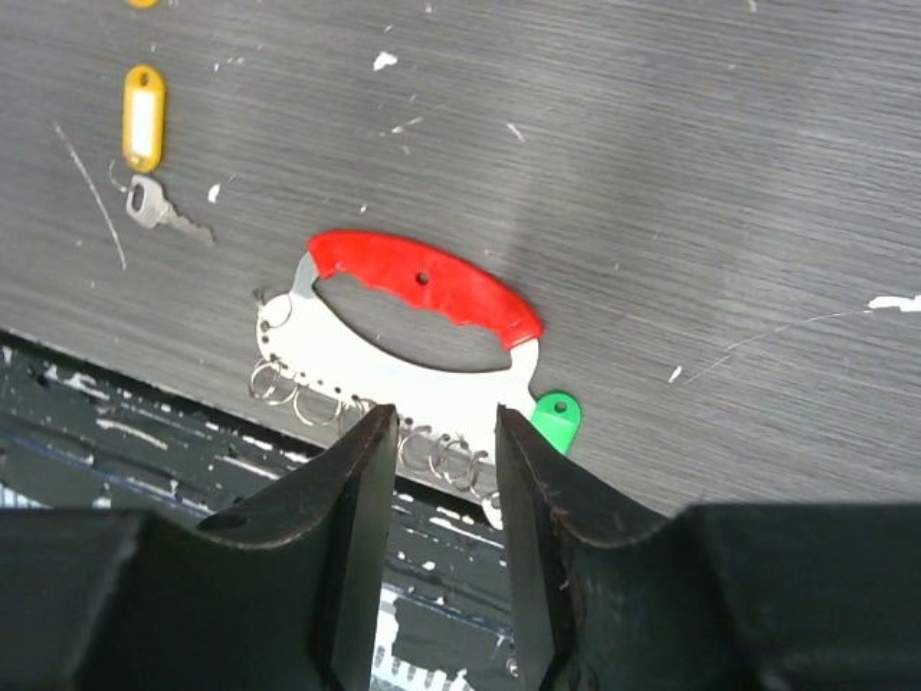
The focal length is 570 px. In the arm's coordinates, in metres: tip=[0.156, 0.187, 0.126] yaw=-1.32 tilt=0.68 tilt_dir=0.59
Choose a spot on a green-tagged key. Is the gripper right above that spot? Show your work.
Green-tagged key: at (557, 413)
Where the gripper would land: (513, 333)
Error right in the image ≈ 0.020 m
Error up in the image ≈ -0.037 m
Image right, in the arm's axes = (cos(yaw), sin(yaw)) = (cos(-1.32), sin(-1.32)) = (0.248, -0.969)
Image up, in the arm's axes = (-sin(yaw), cos(yaw)) = (0.969, 0.248)
Move = error right * image right + error up * image up = 0.020 * (0.248, -0.969) + (-0.037) * (0.969, 0.248) = (-0.031, -0.029) m
Target = tip + move = (0.156, 0.187) + (-0.031, -0.029) = (0.125, 0.158) m
Distance to move = sqrt((-0.031)^2 + (-0.029)^2) = 0.042 m
Lined up (within 0.02 m)? 0.042 >= 0.02, so no
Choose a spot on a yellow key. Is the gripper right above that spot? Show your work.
Yellow key: at (146, 87)
Where the gripper would land: (513, 333)
Error right in the image ≈ -0.179 m
Error up in the image ≈ 0.113 m
Image right, in the arm's axes = (cos(yaw), sin(yaw)) = (cos(-1.32), sin(-1.32)) = (0.248, -0.969)
Image up, in the arm's axes = (-sin(yaw), cos(yaw)) = (0.969, 0.248)
Move = error right * image right + error up * image up = -0.179 * (0.248, -0.969) + 0.113 * (0.969, 0.248) = (0.065, 0.201) m
Target = tip + move = (0.156, 0.187) + (0.065, 0.201) = (0.221, 0.388) m
Distance to move = sqrt(0.065^2 + 0.201^2) = 0.211 m
Lined up (within 0.02 m)? 0.211 >= 0.02, so no
